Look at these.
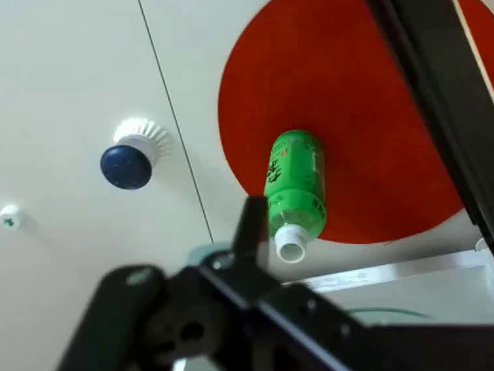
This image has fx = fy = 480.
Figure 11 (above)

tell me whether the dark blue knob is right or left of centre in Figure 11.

Left.

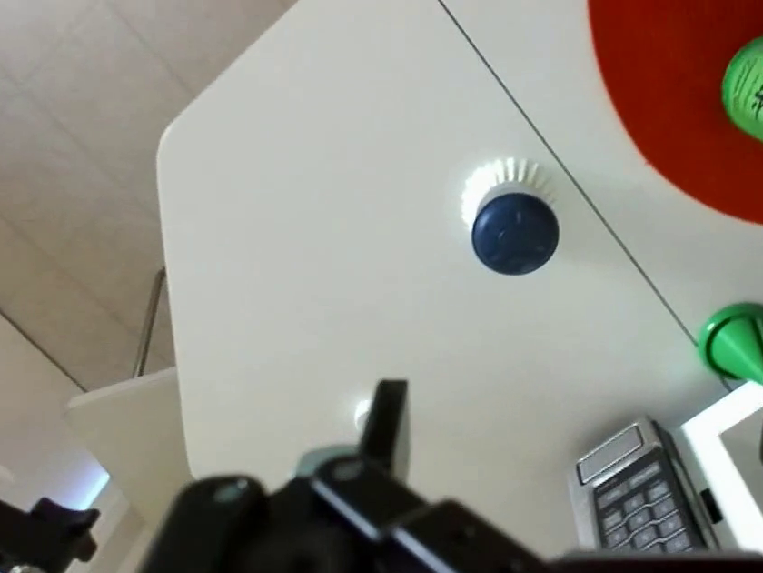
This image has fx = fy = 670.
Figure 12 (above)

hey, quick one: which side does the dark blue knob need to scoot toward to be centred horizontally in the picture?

Left.

